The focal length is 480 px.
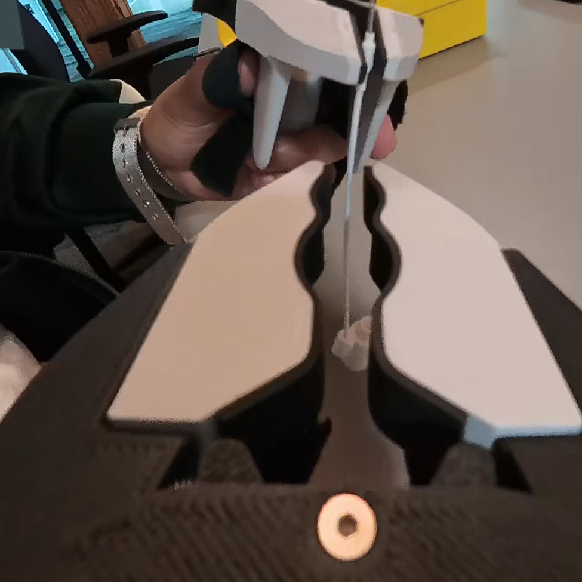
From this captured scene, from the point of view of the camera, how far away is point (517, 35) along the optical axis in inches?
18.23

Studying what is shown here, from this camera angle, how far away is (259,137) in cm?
15.6

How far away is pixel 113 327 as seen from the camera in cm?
8.5

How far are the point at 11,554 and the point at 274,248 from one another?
56 millimetres

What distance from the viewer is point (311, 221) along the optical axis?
10.2 cm

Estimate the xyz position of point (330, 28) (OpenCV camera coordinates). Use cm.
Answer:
(1.1, -6.8, 11.3)

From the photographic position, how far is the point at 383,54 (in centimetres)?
11.0

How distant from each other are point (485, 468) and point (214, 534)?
0.105ft

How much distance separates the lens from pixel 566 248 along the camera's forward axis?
0.241 metres

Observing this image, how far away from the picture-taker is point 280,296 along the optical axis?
0.087m

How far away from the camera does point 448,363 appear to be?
74mm

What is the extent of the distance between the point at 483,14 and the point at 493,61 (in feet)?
0.274

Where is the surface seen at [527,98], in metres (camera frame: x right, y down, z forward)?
(0.203, -0.164, 0.363)

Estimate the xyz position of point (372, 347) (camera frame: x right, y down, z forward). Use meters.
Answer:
(0.014, 0.008, 0.079)

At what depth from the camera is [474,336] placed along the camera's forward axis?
7.7 centimetres
